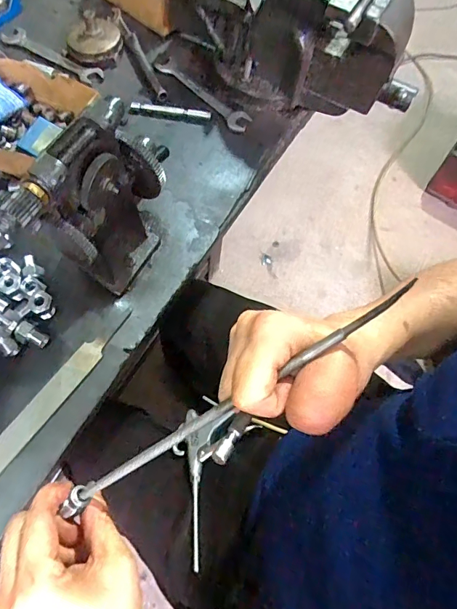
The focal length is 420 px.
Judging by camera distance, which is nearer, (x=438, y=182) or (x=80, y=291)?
(x=80, y=291)

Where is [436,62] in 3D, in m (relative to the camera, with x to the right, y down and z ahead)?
(0.764, -0.894, 1.577)

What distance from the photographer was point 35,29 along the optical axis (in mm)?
599

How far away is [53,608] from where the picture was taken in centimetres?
21.7

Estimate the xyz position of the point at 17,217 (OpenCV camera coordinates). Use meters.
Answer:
(-0.149, -0.061, 0.286)

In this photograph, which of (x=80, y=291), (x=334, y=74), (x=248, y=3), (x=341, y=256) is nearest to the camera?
(x=80, y=291)

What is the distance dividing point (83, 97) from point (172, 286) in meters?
0.271

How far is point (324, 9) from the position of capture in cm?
45.9

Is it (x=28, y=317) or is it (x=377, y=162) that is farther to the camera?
(x=377, y=162)

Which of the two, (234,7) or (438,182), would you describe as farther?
(438,182)

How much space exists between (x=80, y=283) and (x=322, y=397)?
312 mm

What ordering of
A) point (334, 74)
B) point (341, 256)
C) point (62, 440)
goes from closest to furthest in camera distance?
point (62, 440)
point (334, 74)
point (341, 256)

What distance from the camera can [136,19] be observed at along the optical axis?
61.5 cm

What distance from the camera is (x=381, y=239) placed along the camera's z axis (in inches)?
49.93

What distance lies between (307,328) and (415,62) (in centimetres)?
173.3

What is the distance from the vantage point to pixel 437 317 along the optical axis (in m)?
0.329

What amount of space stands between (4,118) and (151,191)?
0.244m

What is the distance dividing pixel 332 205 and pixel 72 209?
1.066m

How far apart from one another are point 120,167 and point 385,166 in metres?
1.144

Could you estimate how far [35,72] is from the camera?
505mm

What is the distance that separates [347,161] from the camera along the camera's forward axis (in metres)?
1.311

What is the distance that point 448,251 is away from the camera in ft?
4.263

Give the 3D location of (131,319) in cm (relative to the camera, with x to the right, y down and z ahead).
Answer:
(-10.1, 1.5, 43.6)
